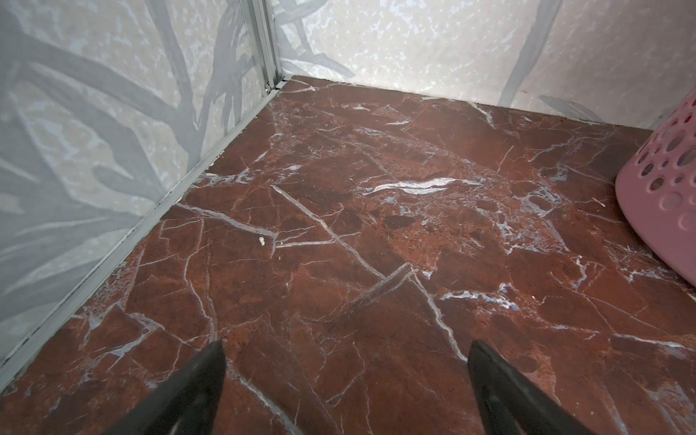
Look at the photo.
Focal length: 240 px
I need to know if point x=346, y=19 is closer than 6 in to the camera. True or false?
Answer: false
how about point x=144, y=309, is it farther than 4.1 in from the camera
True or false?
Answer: true
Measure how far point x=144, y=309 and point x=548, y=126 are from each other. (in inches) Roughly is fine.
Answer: 18 in
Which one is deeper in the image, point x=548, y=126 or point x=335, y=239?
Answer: point x=548, y=126
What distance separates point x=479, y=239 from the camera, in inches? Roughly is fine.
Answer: 8 in
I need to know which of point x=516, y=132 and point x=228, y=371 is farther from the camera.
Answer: point x=516, y=132
